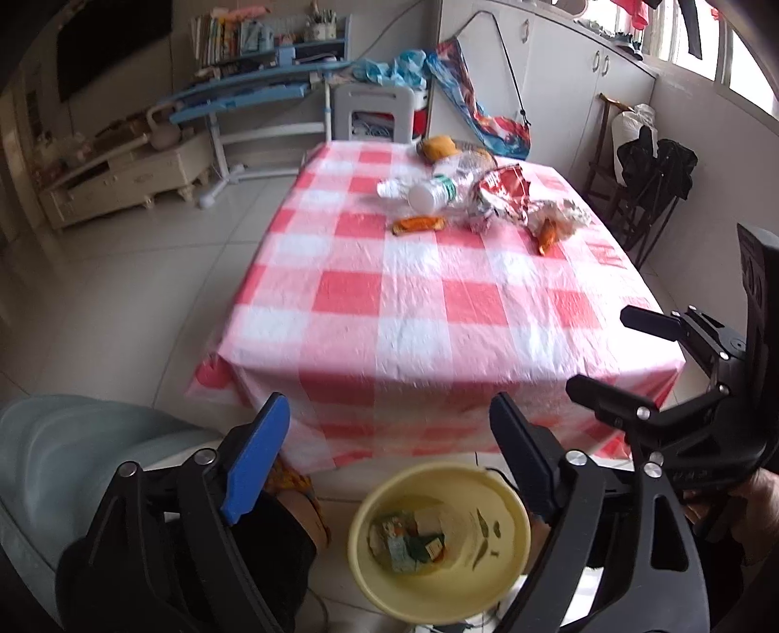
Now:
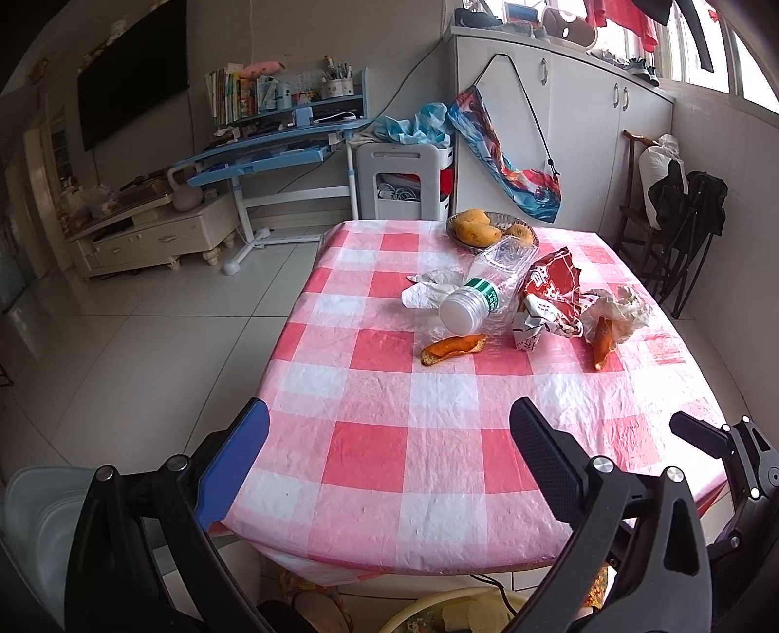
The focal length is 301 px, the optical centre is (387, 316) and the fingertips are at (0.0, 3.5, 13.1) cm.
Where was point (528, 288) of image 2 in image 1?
[481, 185]
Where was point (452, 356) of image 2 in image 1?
[418, 230]
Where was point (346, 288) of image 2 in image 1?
[328, 186]
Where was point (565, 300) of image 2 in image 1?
[514, 200]
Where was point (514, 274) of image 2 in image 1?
[471, 176]
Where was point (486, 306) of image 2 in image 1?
[446, 194]
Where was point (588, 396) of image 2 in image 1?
[533, 270]
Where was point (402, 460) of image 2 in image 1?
[378, 294]
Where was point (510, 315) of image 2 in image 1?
[467, 208]
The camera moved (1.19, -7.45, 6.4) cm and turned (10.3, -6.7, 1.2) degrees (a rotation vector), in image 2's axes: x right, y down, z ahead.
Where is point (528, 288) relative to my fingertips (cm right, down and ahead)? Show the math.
In image 1: (481, 185)
Lens distortion: too large to triangulate
Depth ≈ 27.4 cm
Right of the camera ≈ 14.0 cm
Down from the camera ≈ -2.7 cm
Offset = (right, down, depth) − fingertips = (14.0, -2.7, 27.4) − (0.0, 3.5, 13.1) = (14.0, -6.2, 14.3) cm
Is that point where the fingertips would close? no
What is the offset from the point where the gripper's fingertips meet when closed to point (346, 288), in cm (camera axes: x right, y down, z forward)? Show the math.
In image 1: (328, 186)
Lens distortion: too large to triangulate
Depth ≈ 36.3 cm
Right of the camera = (x − centre x) × depth ÷ focal length = (346 − 387) × 36.3 ÷ 301 = -4.9 cm
Down from the camera = (y − centre y) × depth ÷ focal length = (288 − 316) × 36.3 ÷ 301 = -3.4 cm
Offset = (right, down, depth) − fingertips = (-4.9, -3.4, 36.3) − (0.0, 3.5, 13.1) = (-4.9, -6.9, 23.2) cm
Is that point where the fingertips would close? no
